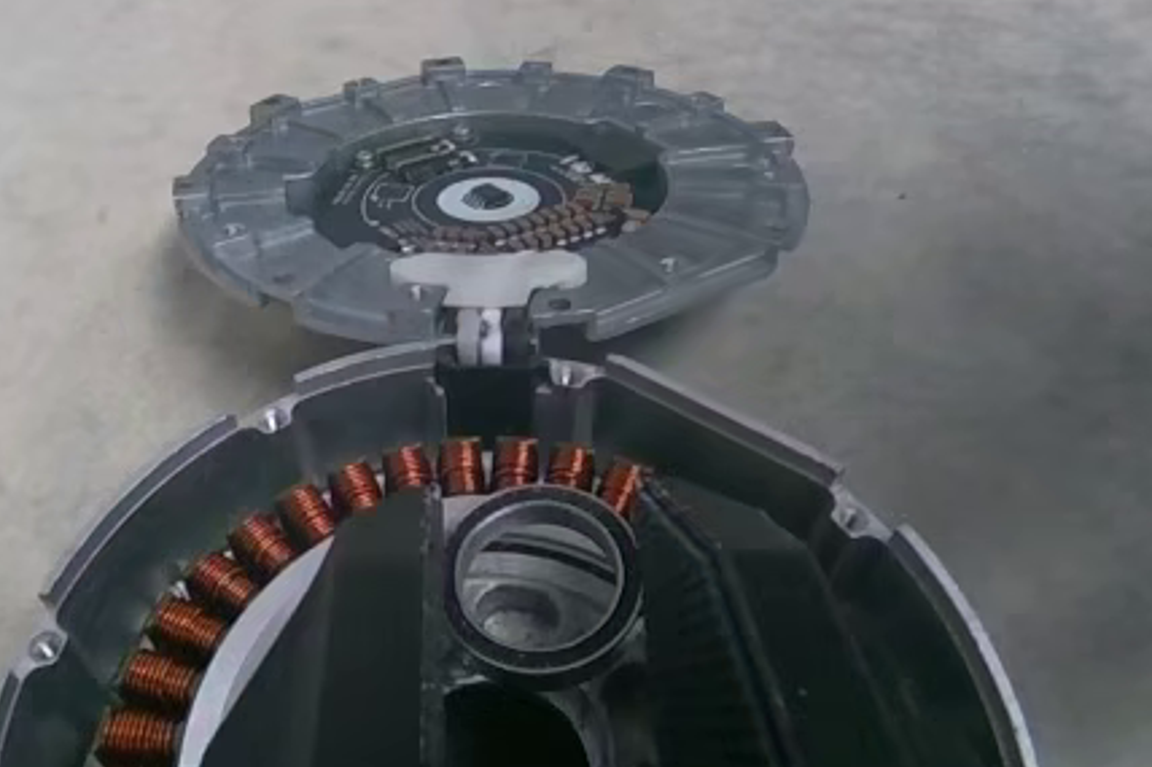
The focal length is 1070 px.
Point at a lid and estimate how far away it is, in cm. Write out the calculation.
Location: (596, 203)
Edge pixels: (176, 203), (806, 195)
Span in the image = sqrt((806 - 176)^2 + (203 - 195)^2) = 630 px
Physical span: about 8.8 cm
Depth = focal length * physical span / span in the image = 1070 * 8.8 / 630 = 14.9 cm
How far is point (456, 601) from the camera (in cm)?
10.7
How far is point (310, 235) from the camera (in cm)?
14.5
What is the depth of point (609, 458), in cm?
12.0
